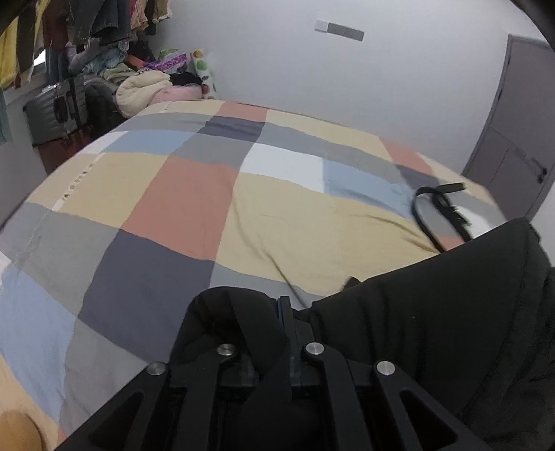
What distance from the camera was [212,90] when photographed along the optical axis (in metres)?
1.559

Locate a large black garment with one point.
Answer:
(442, 320)

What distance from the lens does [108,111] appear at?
1187mm

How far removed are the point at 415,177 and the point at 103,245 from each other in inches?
32.38

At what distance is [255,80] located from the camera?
1542 mm

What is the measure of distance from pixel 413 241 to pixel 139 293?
48.2cm

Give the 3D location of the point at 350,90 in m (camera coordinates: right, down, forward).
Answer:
(0.556, -1.036, 1.470)

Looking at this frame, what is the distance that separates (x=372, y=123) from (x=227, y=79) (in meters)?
1.199

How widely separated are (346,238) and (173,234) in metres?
0.284

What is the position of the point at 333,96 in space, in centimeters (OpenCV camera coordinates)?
(43.3, -100.1, 153.1)

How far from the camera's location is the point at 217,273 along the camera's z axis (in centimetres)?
29.3

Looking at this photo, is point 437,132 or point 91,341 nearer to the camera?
point 91,341

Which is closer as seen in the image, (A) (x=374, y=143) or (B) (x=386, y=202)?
(B) (x=386, y=202)

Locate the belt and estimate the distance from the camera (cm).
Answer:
(453,218), 48.5 cm

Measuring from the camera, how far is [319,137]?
700mm

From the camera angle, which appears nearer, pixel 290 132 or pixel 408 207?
pixel 408 207

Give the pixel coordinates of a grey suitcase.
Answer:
(54, 111)

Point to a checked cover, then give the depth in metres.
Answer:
(181,189), 0.407 metres

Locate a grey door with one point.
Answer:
(516, 126)

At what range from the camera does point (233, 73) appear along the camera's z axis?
151.8 centimetres

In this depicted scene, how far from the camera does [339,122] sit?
1667 mm

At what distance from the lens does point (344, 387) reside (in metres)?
0.058
